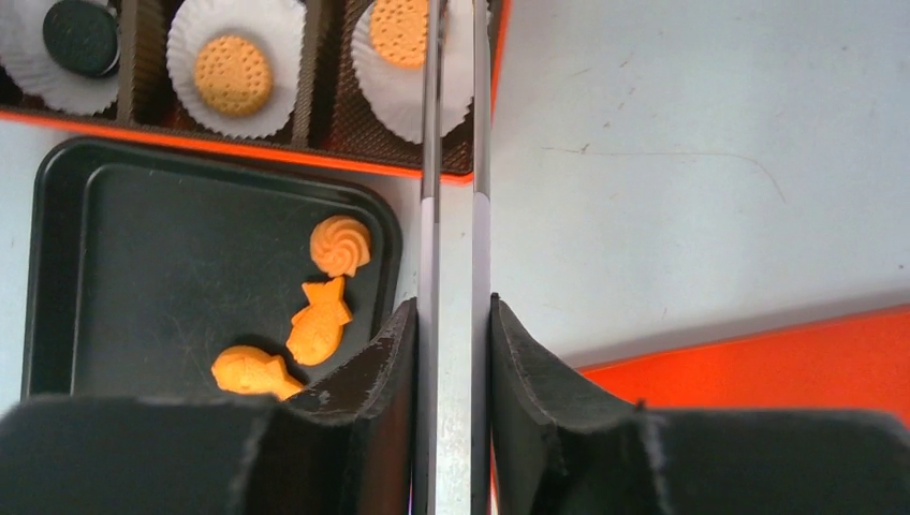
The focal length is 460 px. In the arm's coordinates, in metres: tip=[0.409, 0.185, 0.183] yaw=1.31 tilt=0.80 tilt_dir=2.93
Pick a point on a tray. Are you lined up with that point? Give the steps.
Tray: at (172, 265)
Where the gripper would land, going straight down: (468, 259)
Error right in the picture ≈ -0.207 m
Error up in the picture ≈ -0.005 m
Picture right, in the arm's axes = (cos(yaw), sin(yaw)) = (cos(1.31), sin(1.31)) = (0.258, 0.966)
Picture up, in the arm's axes = (-sin(yaw), cos(yaw)) = (-0.966, 0.258)
Move = error right * picture right + error up * picture up = -0.207 * (0.258, 0.966) + (-0.005) * (-0.966, 0.258) = (-0.049, -0.201) m
Target = tip + move = (0.409, 0.185) + (-0.049, -0.201) = (0.360, -0.016) m
Distance to move = sqrt((-0.049)^2 + (-0.201)^2) = 0.207 m
Lined up (within 0.02 m)? 0.207 >= 0.02, so no
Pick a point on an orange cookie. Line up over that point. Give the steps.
Orange cookie: at (232, 72)
Where the gripper would land, going straight down: (468, 259)
Error right in the picture ≈ -0.147 m
Error up in the picture ≈ 0.119 m
Picture right, in the arm's axes = (cos(yaw), sin(yaw)) = (cos(1.31), sin(1.31)) = (0.258, 0.966)
Picture up, in the arm's axes = (-sin(yaw), cos(yaw)) = (-0.966, 0.258)
Move = error right * picture right + error up * picture up = -0.147 * (0.258, 0.966) + 0.119 * (-0.966, 0.258) = (-0.153, -0.111) m
Target = tip + move = (0.409, 0.185) + (-0.153, -0.111) = (0.256, 0.074) m
Distance to move = sqrt((-0.153)^2 + (-0.111)^2) = 0.189 m
Lined up before the move (within 0.02 m)? 0.189 >= 0.02, so no
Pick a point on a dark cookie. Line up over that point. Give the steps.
Dark cookie: at (81, 24)
Where the gripper would land, going straight down: (468, 259)
Error right in the picture ≈ -0.239 m
Error up in the picture ≈ 0.148 m
Picture right, in the arm's axes = (cos(yaw), sin(yaw)) = (cos(1.31), sin(1.31)) = (0.258, 0.966)
Picture up, in the arm's axes = (-sin(yaw), cos(yaw)) = (-0.966, 0.258)
Move = error right * picture right + error up * picture up = -0.239 * (0.258, 0.966) + 0.148 * (-0.966, 0.258) = (-0.205, -0.193) m
Target = tip + move = (0.409, 0.185) + (-0.205, -0.193) = (0.204, -0.008) m
Distance to move = sqrt((-0.205)^2 + (-0.193)^2) = 0.282 m
Lined up before the move (within 0.02 m)? 0.282 >= 0.02, so no
